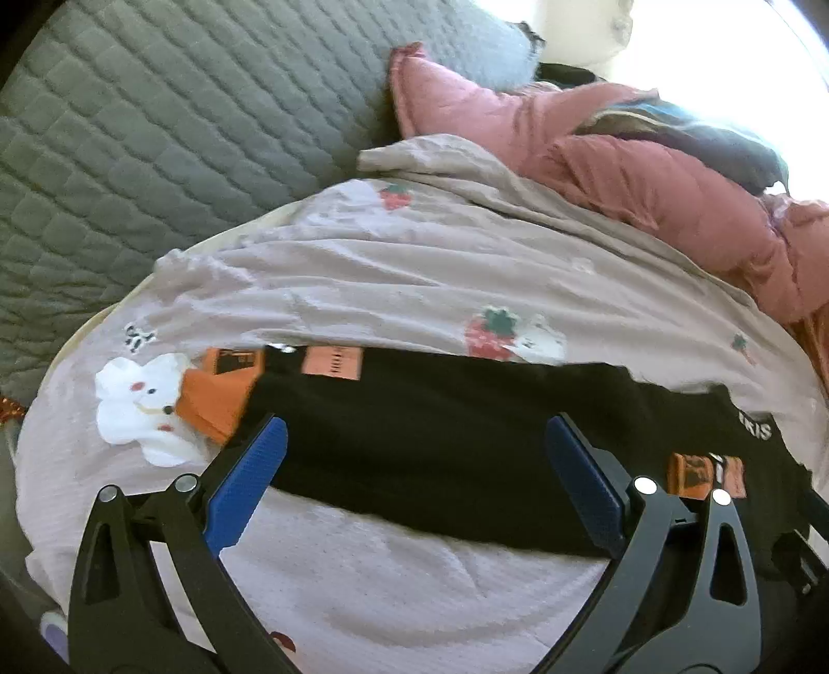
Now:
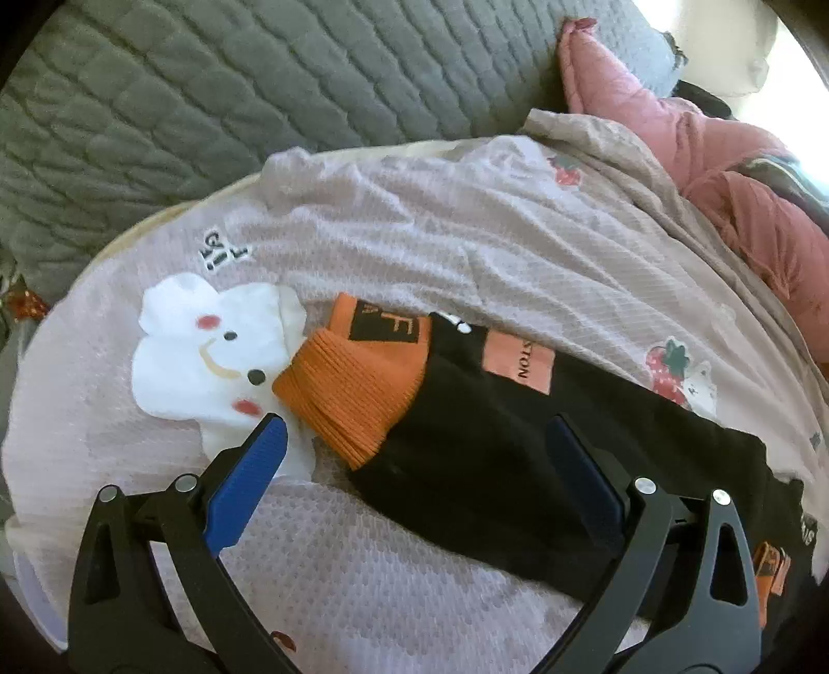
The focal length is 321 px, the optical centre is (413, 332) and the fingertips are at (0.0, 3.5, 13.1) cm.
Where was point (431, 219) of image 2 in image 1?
[269, 278]
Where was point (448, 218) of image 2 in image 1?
[282, 273]
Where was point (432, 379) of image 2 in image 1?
[258, 385]
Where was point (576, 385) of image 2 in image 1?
[386, 368]
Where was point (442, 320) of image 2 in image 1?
[270, 348]
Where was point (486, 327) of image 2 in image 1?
[308, 345]
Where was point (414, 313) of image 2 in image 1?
[254, 349]
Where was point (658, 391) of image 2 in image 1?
[475, 354]
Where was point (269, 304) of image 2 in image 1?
[173, 366]
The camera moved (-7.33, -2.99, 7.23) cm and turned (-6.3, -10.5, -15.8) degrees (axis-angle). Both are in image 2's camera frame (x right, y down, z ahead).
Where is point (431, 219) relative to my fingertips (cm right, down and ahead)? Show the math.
In image 1: (269, 278)
Lens distortion: too large to triangulate
Depth by eye ≈ 21.1 cm
Right of the camera ≈ 1.2 cm
Down from the camera ≈ -7.8 cm
From the fingertips = (right, down, depth) − fingertips = (1.2, -7.8, 21.1) − (0.0, 3.5, 13.1) = (1.2, -11.3, 8.0) cm
Would the fingertips close on that exact spot? no
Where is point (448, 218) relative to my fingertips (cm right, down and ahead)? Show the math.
In image 1: (282, 273)
Lens distortion: too large to triangulate
Depth by eye ≈ 21.4 cm
Right of the camera ≈ 2.5 cm
Down from the camera ≈ -8.0 cm
From the fingertips = (right, down, depth) − fingertips = (2.5, -8.0, 21.4) − (0.0, 3.5, 13.1) = (2.5, -11.5, 8.3) cm
Would the fingertips close on that exact spot? no
